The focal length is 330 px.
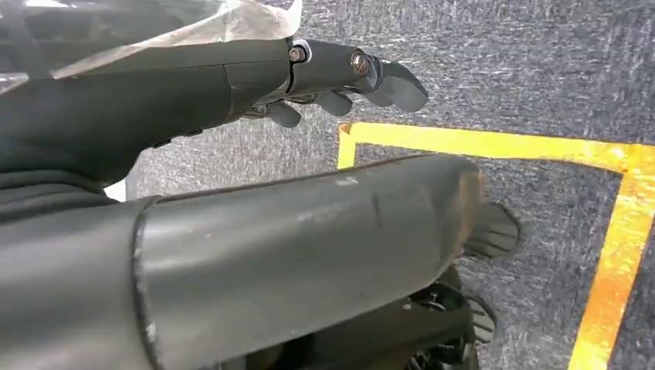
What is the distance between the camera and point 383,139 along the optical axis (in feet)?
2.224

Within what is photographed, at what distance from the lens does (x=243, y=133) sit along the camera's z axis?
3.049ft

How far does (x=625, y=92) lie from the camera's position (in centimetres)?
45.6

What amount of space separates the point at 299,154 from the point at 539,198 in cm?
51.7

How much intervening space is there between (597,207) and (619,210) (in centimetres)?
2.6

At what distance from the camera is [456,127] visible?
59.3 centimetres

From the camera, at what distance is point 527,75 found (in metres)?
0.522

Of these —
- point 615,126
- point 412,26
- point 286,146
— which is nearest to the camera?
point 615,126

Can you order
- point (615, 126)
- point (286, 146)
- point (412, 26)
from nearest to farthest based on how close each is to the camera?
point (615, 126), point (412, 26), point (286, 146)

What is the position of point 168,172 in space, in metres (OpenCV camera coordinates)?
(-0.580, -0.051, 1.162)

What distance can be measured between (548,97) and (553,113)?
0.087 ft

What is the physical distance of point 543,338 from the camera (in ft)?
1.774

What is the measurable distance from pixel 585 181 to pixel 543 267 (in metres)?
0.151

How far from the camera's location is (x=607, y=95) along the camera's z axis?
1.534 ft

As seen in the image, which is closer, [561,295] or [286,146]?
[561,295]

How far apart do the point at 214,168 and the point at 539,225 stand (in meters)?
0.866

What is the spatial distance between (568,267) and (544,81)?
29.4 centimetres

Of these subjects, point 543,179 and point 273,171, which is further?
point 273,171

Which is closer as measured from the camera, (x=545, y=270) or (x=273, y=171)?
(x=545, y=270)

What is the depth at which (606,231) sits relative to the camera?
481 millimetres

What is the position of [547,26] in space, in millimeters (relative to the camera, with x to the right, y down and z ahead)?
(328, -246, 501)

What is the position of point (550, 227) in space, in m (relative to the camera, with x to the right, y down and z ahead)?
(0.345, 0.064, 0.521)

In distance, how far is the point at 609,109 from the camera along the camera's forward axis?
0.467 meters
